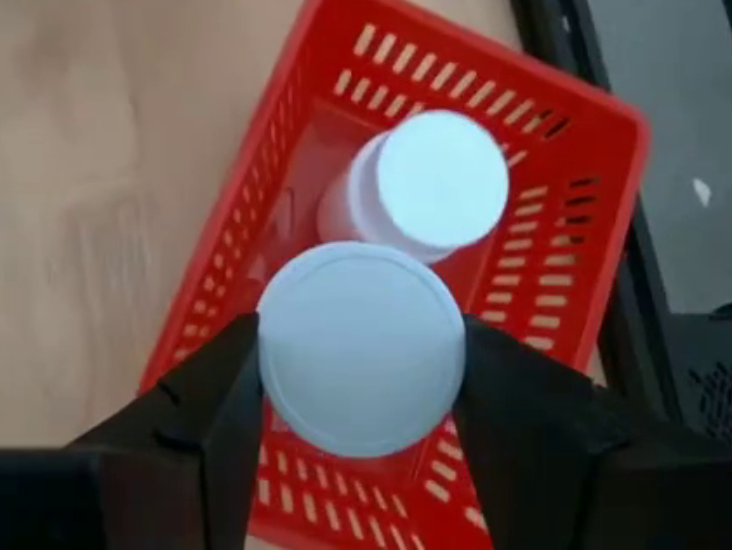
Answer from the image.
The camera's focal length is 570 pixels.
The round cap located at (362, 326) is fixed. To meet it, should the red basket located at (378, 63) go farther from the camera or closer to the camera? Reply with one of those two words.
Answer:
Closer
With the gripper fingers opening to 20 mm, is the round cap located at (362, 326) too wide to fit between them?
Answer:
Yes
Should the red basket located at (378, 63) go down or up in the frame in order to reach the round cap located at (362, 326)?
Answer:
Down
